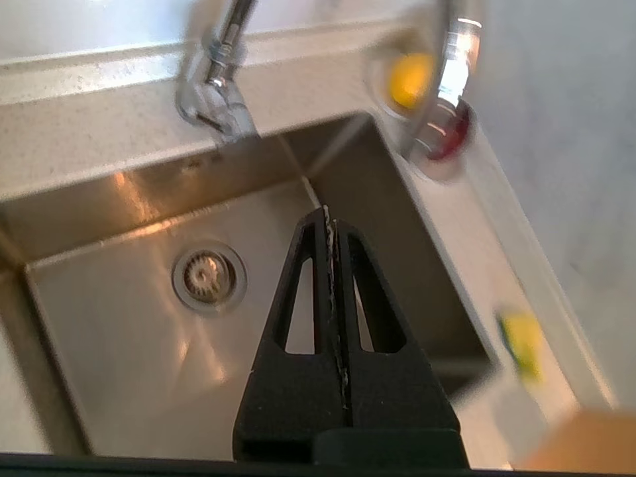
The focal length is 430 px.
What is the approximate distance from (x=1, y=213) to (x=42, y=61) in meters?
0.148

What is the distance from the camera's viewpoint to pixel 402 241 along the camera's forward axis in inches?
25.41

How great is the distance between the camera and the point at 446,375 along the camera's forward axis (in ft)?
2.051

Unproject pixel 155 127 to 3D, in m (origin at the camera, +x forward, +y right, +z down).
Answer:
(0.454, -0.176, -0.120)

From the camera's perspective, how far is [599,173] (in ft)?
1.722

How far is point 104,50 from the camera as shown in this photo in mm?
404

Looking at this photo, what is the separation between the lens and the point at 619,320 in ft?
1.839

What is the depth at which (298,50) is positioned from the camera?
56.6 cm

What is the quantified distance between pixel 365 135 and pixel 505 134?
18.6 centimetres

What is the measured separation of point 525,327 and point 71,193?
57.8cm

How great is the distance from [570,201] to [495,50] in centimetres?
21.6

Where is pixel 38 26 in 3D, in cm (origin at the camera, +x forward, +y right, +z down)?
(34.3, -23.4, -17.8)

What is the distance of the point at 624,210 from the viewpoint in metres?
0.517

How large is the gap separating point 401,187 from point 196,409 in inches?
16.57

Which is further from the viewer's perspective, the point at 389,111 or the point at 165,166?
the point at 389,111

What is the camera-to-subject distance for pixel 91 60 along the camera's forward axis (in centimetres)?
39.9

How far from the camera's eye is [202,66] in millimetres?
407

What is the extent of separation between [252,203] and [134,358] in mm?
302

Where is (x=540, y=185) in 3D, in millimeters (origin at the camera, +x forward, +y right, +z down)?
(582, 288, -69)

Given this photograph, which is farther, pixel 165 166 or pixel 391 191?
pixel 391 191
